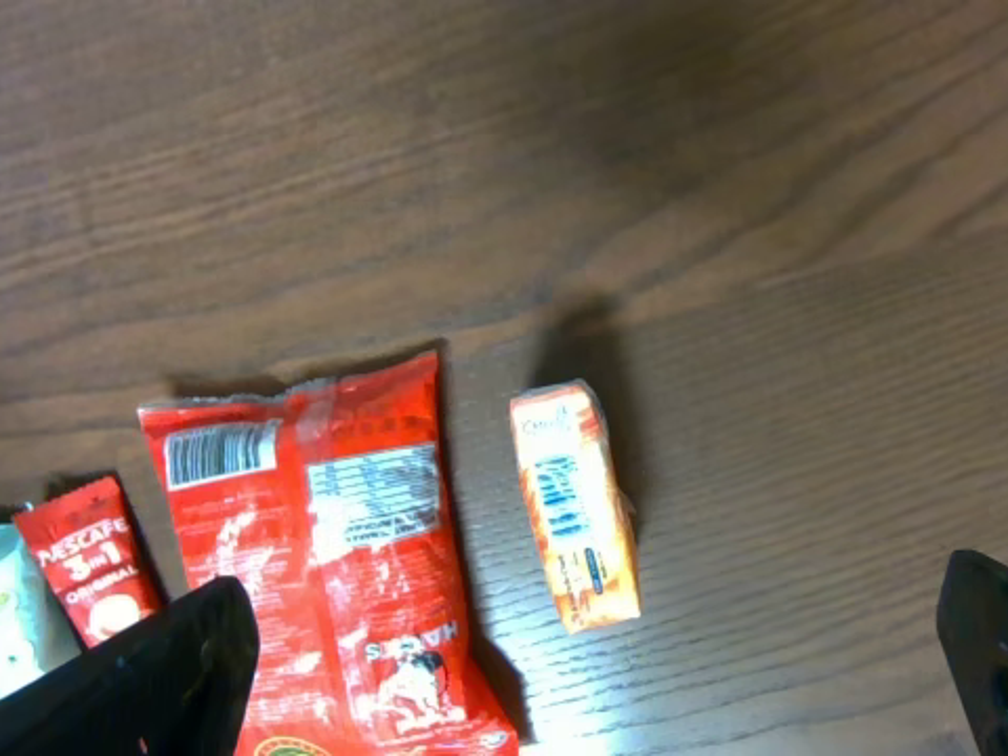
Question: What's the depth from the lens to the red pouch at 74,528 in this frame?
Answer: 0.26 m

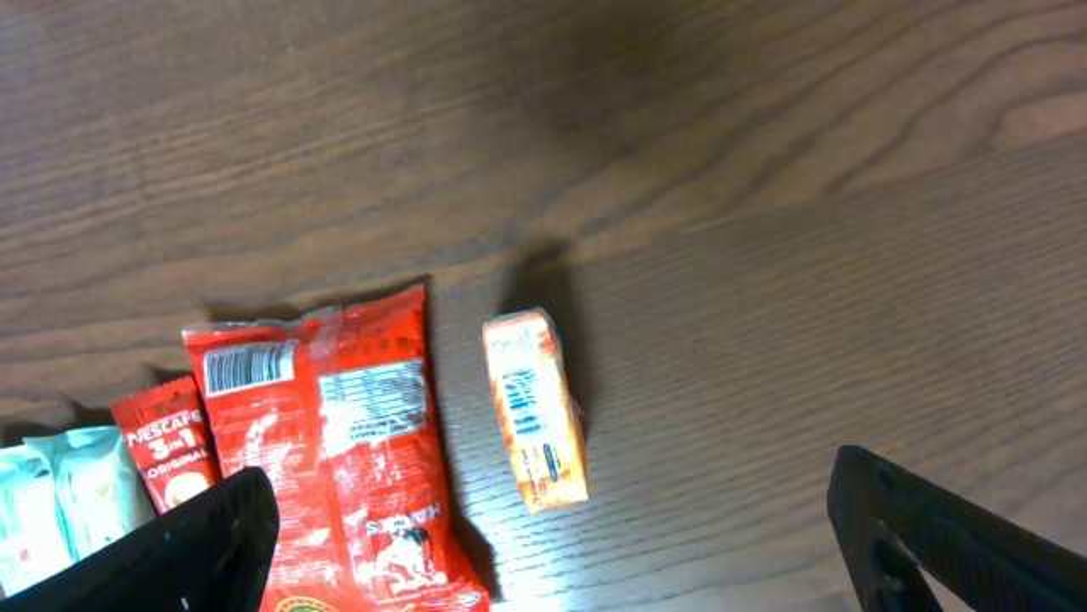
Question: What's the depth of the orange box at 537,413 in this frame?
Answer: 0.21 m

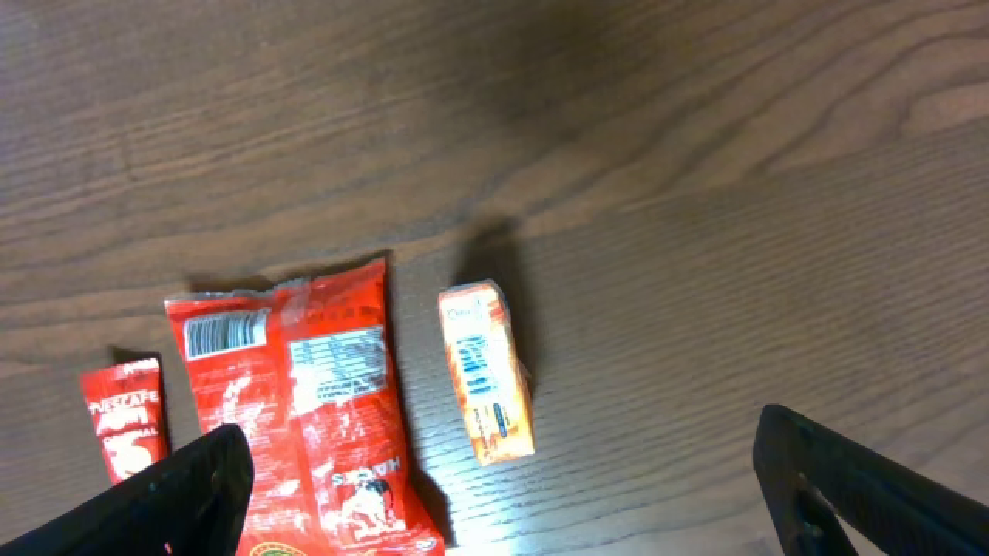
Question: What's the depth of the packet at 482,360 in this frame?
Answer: 0.21 m

